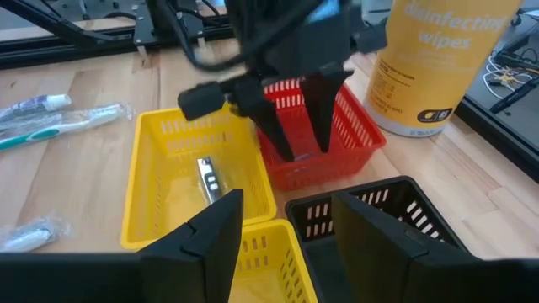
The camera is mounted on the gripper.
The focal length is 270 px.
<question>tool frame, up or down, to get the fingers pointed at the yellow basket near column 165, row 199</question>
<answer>In the end effector's frame, the vertical direction toward the yellow basket near column 165, row 199 is down.</answer>
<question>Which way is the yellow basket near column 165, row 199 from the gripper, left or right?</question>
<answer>Looks like left.</answer>
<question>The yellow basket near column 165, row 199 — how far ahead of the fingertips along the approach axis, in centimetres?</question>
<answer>The yellow basket near column 165, row 199 is 14.6 centimetres ahead.</answer>
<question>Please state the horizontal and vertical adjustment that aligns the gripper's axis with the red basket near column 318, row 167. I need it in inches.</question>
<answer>The in-plane displacement from the gripper axis to the red basket near column 318, row 167 amounts to 1.5 inches to the right and 2.0 inches down.</answer>
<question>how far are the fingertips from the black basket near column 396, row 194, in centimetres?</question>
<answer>The fingertips are 16.0 centimetres from the black basket near column 396, row 194.</answer>
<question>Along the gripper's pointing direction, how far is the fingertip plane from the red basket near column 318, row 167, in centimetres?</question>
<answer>Roughly 14.5 centimetres.</answer>
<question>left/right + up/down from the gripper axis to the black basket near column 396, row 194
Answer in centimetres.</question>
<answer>To line the gripper up with the black basket near column 396, row 194 in its own frame, it should move 9.9 centimetres to the right and 6.0 centimetres down.</answer>
